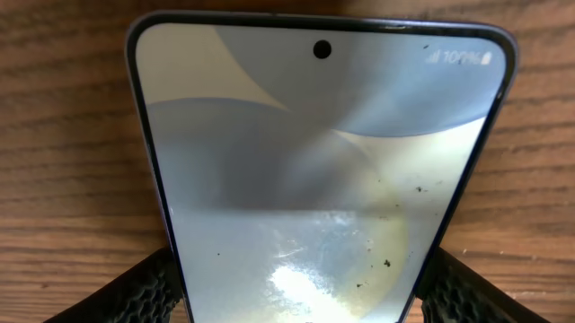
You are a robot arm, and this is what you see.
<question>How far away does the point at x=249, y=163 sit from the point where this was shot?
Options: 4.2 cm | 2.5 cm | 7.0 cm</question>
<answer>7.0 cm</answer>
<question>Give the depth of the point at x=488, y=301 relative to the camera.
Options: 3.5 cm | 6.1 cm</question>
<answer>6.1 cm</answer>
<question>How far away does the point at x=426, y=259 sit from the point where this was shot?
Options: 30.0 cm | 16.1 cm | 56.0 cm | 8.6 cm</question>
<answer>8.6 cm</answer>
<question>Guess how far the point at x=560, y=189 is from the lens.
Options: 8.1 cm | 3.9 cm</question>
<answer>8.1 cm</answer>
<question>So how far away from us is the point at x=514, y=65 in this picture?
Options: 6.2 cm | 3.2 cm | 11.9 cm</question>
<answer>6.2 cm</answer>
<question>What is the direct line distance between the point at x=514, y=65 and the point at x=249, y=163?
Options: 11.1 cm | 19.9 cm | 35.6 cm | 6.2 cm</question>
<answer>6.2 cm</answer>
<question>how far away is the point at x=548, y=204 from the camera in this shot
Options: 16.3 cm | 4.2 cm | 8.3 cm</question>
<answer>8.3 cm</answer>
